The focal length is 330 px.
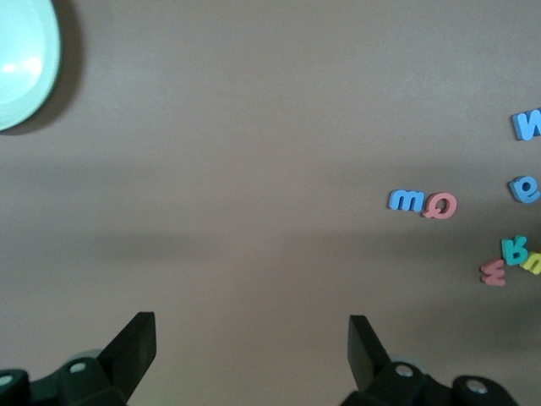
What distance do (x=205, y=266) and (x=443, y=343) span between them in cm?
33.4

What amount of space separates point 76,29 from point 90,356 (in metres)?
0.357

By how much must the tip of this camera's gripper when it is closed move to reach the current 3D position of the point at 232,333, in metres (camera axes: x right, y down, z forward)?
(-0.044, 0.105, 0.267)

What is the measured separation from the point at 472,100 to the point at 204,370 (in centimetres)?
47.4

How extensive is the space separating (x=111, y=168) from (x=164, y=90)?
0.360ft

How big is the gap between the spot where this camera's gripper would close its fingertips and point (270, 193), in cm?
23.4

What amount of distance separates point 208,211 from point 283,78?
6.80 inches

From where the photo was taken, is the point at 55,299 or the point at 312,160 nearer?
the point at 312,160

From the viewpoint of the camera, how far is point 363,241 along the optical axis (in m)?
0.401

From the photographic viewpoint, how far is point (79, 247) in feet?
1.311

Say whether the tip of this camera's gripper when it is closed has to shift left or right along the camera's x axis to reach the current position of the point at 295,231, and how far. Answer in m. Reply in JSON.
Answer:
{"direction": "right", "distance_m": 0.037}

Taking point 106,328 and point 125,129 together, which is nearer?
point 125,129

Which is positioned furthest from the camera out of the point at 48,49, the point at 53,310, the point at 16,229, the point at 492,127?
the point at 53,310

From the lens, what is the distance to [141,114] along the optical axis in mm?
361

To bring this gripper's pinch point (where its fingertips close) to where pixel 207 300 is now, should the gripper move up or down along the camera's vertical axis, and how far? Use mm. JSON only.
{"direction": "down", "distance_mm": 58}

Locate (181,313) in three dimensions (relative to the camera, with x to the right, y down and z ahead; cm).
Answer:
(-11.9, 13.8, 42.4)

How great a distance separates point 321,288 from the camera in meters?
0.416

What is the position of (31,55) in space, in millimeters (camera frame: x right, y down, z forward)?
(-253, -158, 341)

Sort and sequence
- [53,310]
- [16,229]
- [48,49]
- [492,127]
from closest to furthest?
[48,49] → [492,127] → [16,229] → [53,310]

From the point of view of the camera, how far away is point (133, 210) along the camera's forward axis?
0.388m

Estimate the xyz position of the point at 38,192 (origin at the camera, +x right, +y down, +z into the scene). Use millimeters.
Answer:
(-276, -17, 382)

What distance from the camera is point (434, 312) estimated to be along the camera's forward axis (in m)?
0.427

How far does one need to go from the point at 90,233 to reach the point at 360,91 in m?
0.356

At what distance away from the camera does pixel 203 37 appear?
343 mm

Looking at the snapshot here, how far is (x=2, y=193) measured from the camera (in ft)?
1.253

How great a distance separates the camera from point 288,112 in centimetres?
36.3

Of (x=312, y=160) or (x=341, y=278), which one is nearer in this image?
(x=312, y=160)
